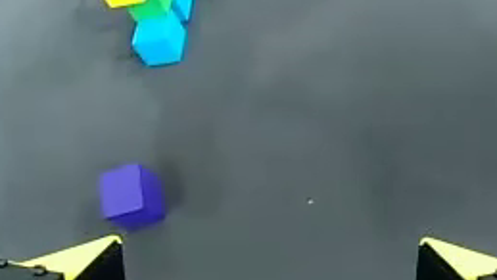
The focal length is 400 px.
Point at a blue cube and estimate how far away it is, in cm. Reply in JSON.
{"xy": [158, 41], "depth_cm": 29.3}
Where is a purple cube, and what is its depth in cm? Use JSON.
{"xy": [131, 194], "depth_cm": 23.0}
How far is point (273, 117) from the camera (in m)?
0.270
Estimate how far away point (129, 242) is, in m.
0.245
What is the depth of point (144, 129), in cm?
28.8
